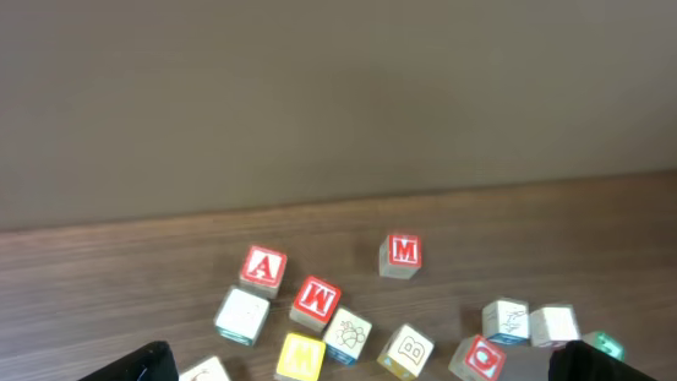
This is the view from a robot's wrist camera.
Say how far the tool tip is from the bee block @ 347,335. Use m. Tell me briefly. 0.217 m away.
Tool tip moves 0.09 m along its heading. Still short of the yellow block @ 302,353 afterwards? yes
Please say if the yellow block @ 302,353 is on the left or right of the tool. Tell me briefly. Confirmed: left.
